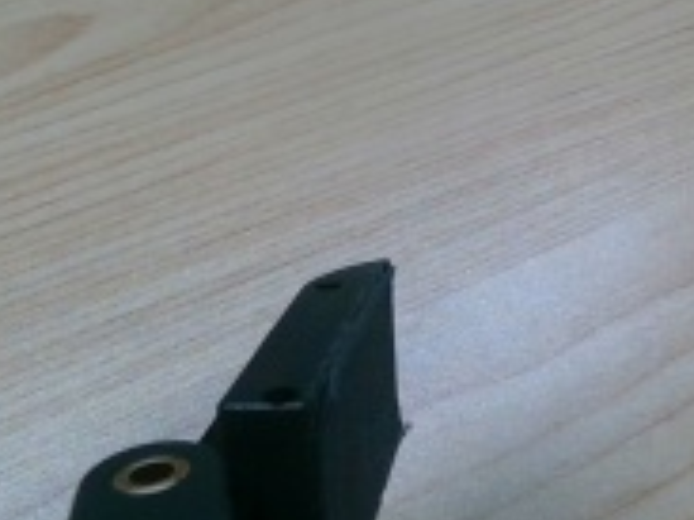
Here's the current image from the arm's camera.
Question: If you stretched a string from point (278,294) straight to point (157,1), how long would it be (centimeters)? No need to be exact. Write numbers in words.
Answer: Eight centimetres.

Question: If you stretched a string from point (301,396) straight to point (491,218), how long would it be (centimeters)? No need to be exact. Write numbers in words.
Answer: Nine centimetres.

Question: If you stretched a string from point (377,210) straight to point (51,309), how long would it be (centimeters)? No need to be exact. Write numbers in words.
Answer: Six centimetres.

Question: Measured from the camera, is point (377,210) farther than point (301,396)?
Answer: Yes.

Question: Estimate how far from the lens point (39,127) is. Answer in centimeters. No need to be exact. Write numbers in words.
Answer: Seventeen centimetres.

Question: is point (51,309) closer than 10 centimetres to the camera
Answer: No.

